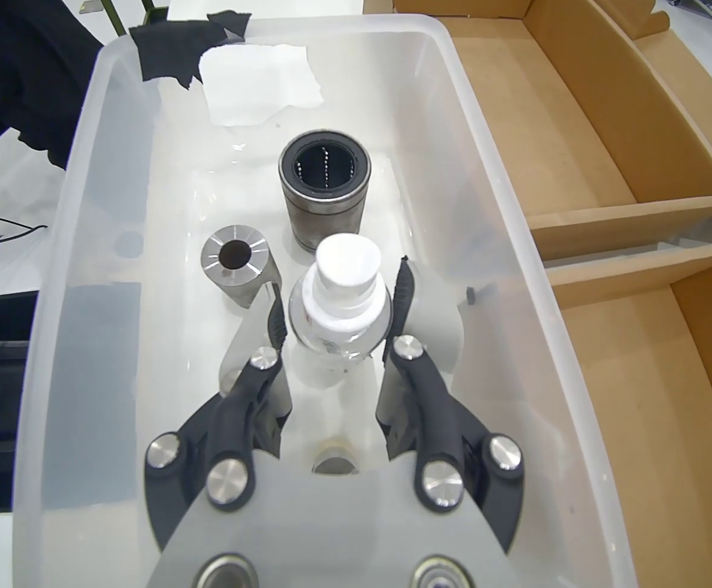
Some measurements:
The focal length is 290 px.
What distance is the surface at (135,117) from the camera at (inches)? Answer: 6.1
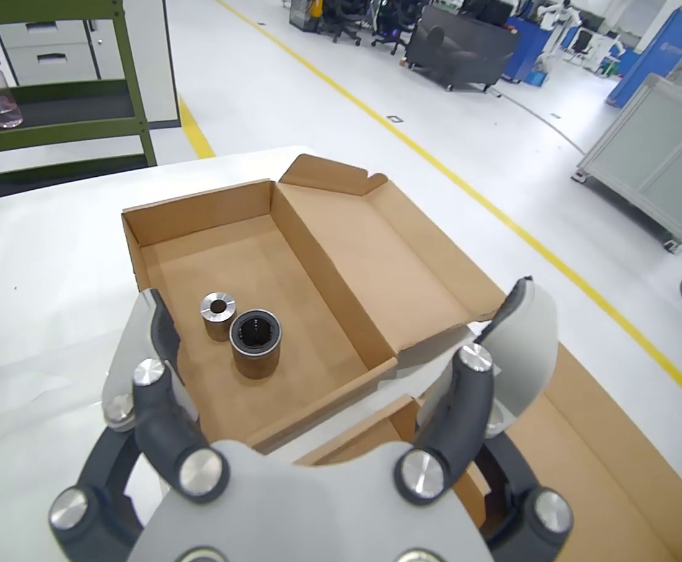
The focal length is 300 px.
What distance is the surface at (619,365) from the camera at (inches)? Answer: 47.6
